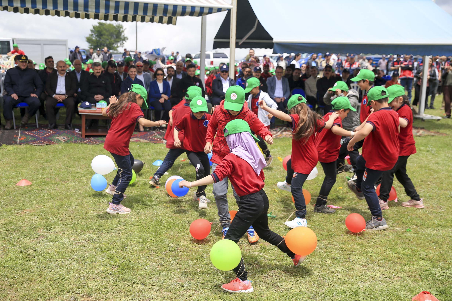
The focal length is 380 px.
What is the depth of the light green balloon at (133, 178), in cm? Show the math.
Edge pixels: (133, 169), (130, 184)
True span: about 26.1 cm
Apparent span = sqrt((133 - 130)^2 + (184 - 169)^2) = 15 px
Depth = focal length * true span / apparent span = 380 * 26.1 / 15 = 661.2 cm
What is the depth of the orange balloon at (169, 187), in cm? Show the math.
Edge pixels: (173, 178), (173, 197)
True span: about 28.0 cm
Apparent span = 197 - 178 = 19 px
Depth = focal length * true span / apparent span = 380 * 28.0 / 19 = 560.0 cm
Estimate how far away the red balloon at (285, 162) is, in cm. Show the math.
Edge pixels: (290, 154), (285, 170)
True span: about 27.5 cm
Apparent span = sqrt((290 - 285)^2 + (170 - 154)^2) = 17 px
Depth = focal length * true span / apparent span = 380 * 27.5 / 17 = 614.7 cm
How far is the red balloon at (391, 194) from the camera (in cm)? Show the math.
Edge pixels: (375, 191), (397, 195)
True span: about 35.0 cm
Apparent span = sqrt((397 - 375)^2 + (195 - 191)^2) = 22 px
Depth = focal length * true span / apparent span = 380 * 35.0 / 22 = 604.5 cm
